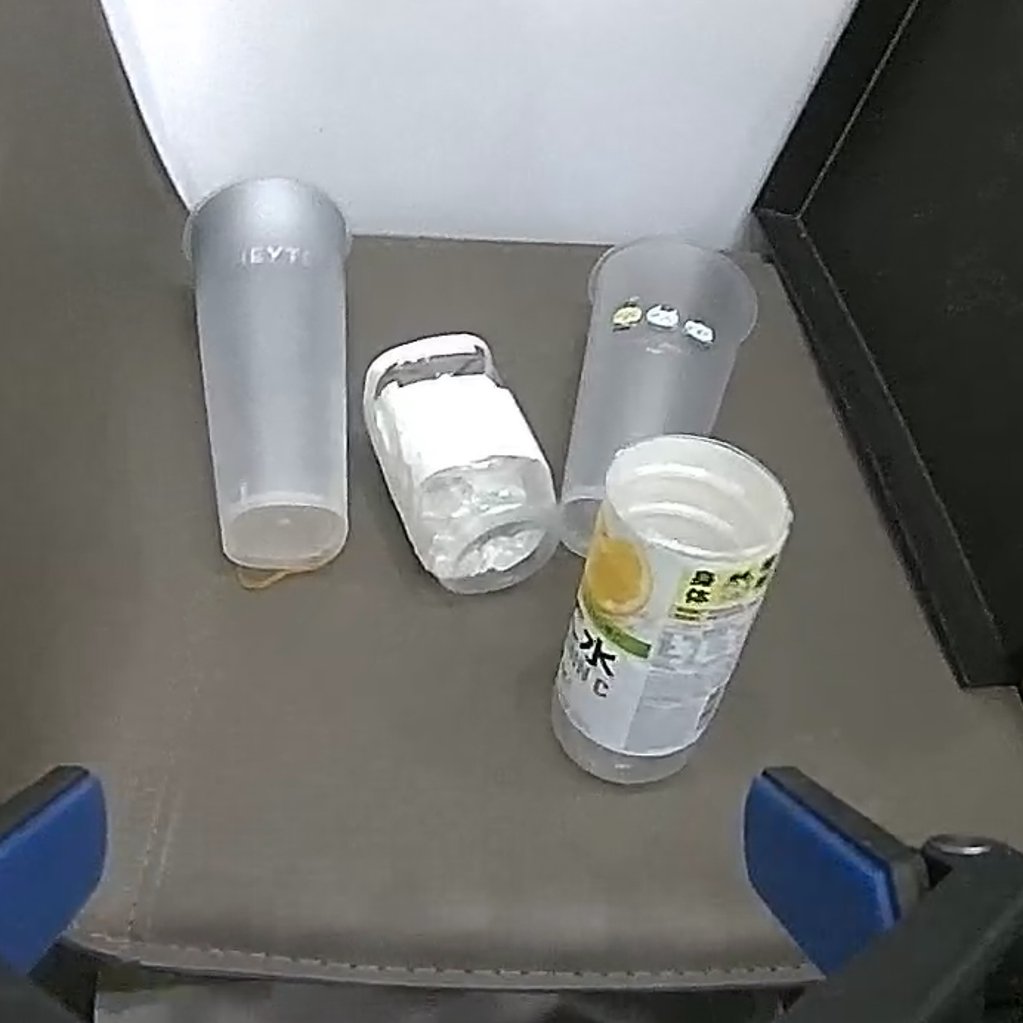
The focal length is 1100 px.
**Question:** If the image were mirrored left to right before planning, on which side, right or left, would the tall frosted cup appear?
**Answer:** right

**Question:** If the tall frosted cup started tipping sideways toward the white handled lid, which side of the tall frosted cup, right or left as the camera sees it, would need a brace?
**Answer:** right

